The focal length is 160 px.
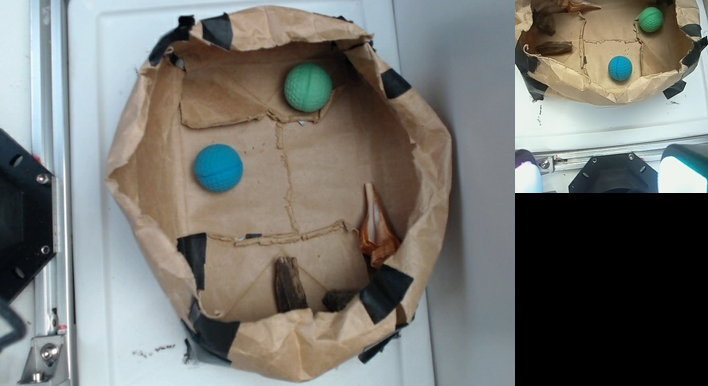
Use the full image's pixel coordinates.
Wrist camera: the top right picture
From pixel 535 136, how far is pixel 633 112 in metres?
0.177

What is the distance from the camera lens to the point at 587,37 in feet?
0.988

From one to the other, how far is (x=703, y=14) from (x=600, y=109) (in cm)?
27.1

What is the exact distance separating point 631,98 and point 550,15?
0.236 m

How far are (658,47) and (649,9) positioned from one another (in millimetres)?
66

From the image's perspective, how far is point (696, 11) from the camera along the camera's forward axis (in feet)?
0.676

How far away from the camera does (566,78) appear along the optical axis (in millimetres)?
166

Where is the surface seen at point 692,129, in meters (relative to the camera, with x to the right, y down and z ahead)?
(0.142, 0.058, 0.295)

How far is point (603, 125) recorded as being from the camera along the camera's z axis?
28.4cm

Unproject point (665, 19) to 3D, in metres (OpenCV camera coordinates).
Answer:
(0.098, -0.139, 0.304)

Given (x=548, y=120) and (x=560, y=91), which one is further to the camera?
(x=548, y=120)

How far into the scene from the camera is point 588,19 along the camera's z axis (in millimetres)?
306

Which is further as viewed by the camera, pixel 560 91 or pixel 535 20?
pixel 535 20

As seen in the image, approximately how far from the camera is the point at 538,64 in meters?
0.168

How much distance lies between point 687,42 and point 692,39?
1.3 centimetres

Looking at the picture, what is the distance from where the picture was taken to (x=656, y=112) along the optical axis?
0.965 ft

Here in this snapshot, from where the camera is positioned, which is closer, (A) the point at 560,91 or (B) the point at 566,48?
(A) the point at 560,91

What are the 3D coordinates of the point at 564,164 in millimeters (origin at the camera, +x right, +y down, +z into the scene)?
(-79, 116, 269)

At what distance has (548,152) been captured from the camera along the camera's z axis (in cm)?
27.2

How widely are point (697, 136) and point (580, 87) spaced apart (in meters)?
0.240

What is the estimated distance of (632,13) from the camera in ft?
1.027
